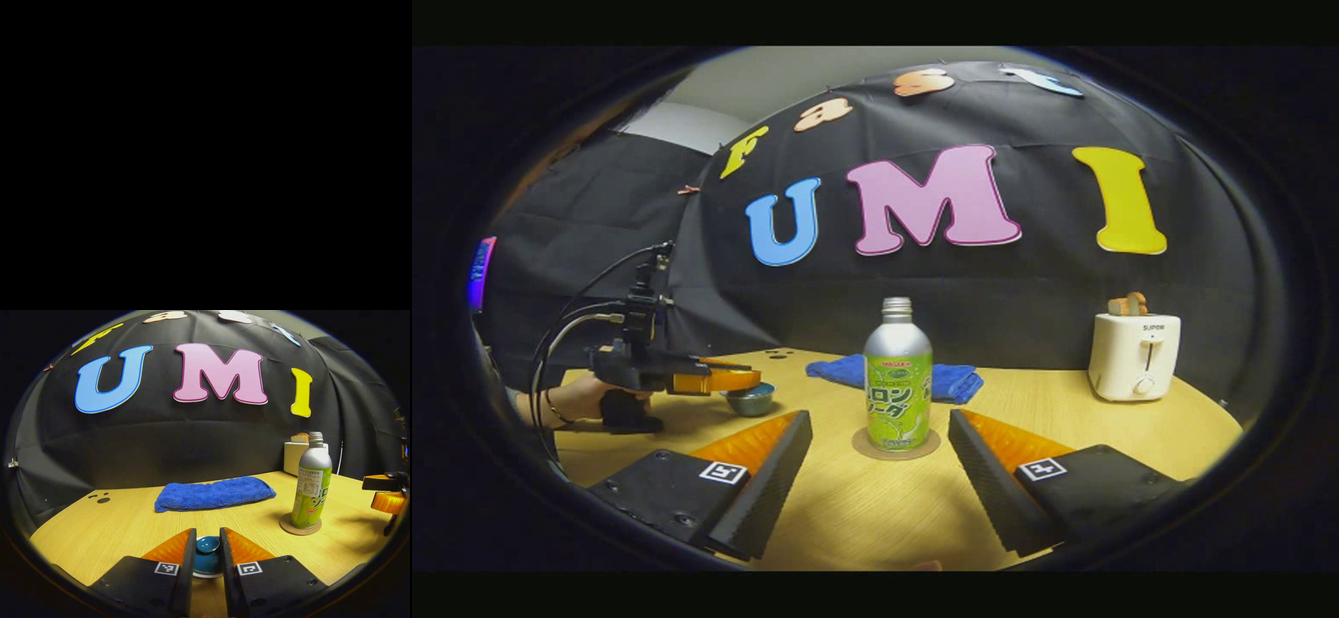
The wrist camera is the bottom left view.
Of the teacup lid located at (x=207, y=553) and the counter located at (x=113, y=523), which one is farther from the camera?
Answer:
The counter is further.
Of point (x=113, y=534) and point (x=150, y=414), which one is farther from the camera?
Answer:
Point (x=150, y=414) is further.
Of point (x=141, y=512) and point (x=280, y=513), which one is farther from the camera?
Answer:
Point (x=141, y=512) is further.
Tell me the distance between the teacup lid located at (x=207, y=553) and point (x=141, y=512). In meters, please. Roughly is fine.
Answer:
Approximately 0.27m.
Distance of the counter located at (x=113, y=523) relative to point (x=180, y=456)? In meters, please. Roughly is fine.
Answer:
I'd say 0.33m.
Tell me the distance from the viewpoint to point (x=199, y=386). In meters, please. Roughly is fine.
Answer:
It's 0.40m away.
